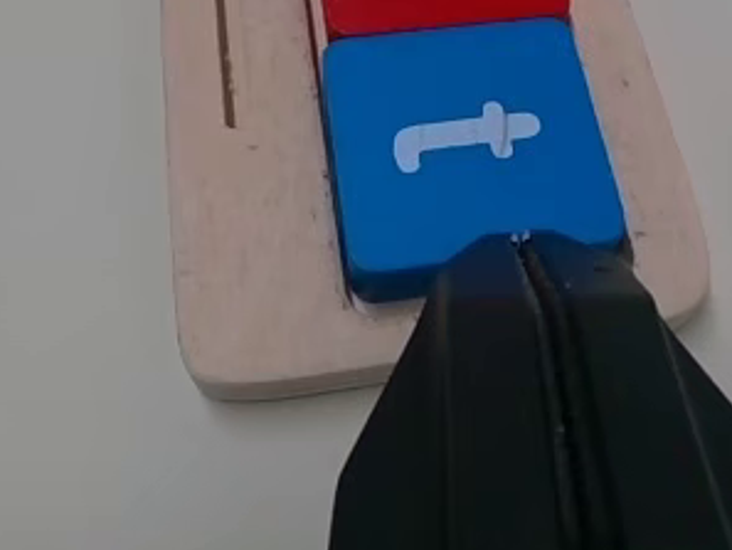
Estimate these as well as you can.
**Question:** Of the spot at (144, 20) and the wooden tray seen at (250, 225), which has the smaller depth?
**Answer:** The wooden tray seen at (250, 225).

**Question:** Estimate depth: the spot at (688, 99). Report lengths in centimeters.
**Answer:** 13.5 cm.

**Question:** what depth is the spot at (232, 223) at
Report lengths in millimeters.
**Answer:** 119 mm.

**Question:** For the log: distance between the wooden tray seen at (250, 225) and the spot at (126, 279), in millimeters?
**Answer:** 20 mm.

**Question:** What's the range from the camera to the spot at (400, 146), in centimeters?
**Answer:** 11.5 cm.

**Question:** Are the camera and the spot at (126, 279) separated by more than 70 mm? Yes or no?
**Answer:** Yes.

